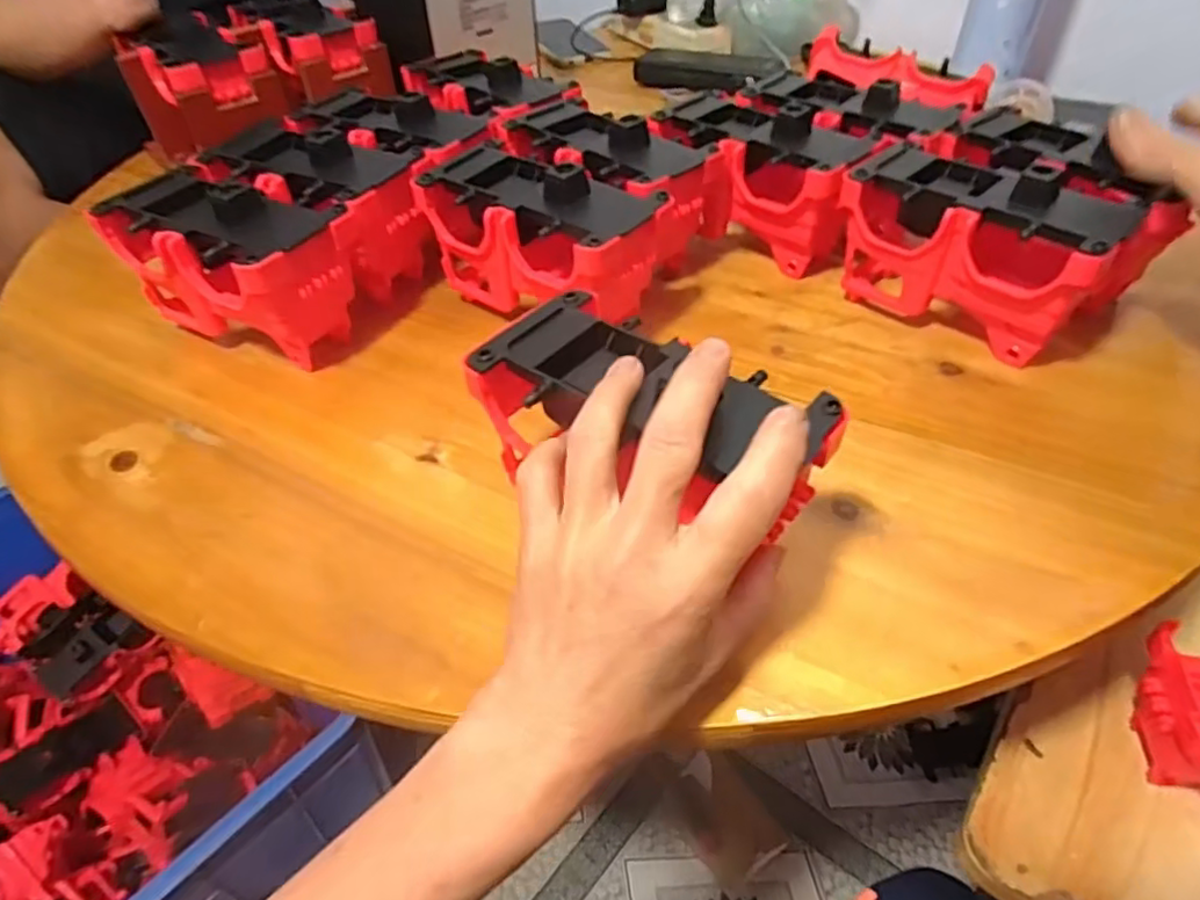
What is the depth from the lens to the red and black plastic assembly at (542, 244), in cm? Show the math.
Edge pixels: (414, 196), (659, 257)
Real span across the line of sight ≈ 15.9 cm
Apparent span = √((659 − 414)² + (257 − 196)²) = 252 px
Focal length ≈ 710 px
Distance = focal length × real span ÷ apparent span = 710 × 15.9 ÷ 252 = 44.8 cm
